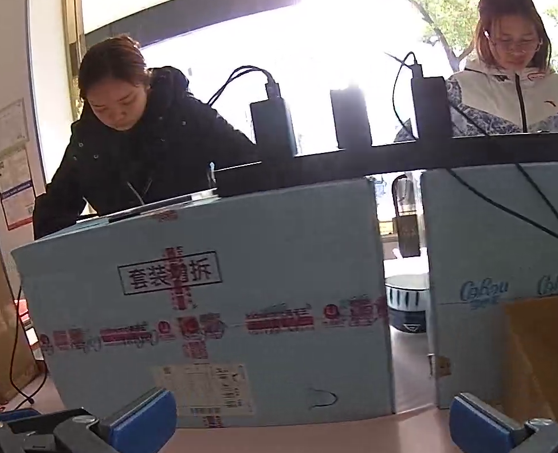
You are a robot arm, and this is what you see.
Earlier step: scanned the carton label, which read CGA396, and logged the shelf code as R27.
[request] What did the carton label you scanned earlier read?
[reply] The carton label read CGA396.
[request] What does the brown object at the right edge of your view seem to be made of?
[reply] Cardboard
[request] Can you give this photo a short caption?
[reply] Two people working behind large boxes
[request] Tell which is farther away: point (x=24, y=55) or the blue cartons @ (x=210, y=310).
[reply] point (x=24, y=55)
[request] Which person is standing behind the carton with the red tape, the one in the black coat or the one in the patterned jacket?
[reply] The one in the black coat
